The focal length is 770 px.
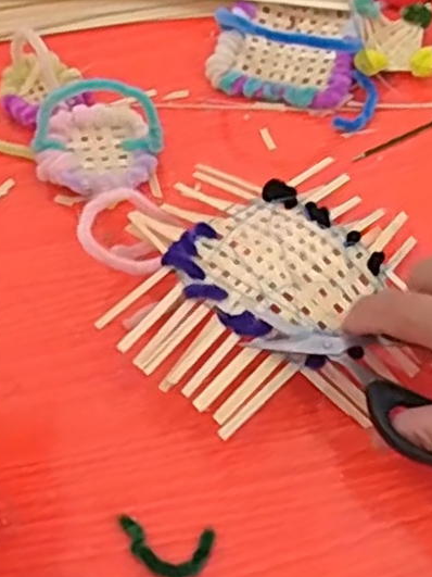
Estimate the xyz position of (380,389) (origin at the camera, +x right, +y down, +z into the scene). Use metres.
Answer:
(0.072, 0.044, 0.331)

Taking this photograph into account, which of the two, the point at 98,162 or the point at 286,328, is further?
the point at 98,162

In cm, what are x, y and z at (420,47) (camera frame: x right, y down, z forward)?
(13.5, -15.8, 50.4)

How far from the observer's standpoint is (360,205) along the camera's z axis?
1.478 ft

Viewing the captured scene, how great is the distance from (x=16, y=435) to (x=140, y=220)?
4.92 inches

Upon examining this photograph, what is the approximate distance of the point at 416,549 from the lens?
0.34 meters

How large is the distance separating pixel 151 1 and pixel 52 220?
184 millimetres

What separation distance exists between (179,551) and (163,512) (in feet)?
0.07

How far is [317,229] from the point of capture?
1.308ft

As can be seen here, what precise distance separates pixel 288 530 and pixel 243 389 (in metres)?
0.07

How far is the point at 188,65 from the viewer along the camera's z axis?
0.51 m

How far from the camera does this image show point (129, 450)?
37.8 cm

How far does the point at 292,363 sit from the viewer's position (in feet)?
1.18

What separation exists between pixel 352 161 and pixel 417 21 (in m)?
0.12

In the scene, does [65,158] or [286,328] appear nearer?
[286,328]

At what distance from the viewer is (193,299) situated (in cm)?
37.1

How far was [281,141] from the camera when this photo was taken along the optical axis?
48.2cm

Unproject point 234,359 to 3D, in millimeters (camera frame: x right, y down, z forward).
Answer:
(9, 33, 353)

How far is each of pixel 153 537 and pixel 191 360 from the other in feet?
0.27

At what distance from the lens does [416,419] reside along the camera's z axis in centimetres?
31.8
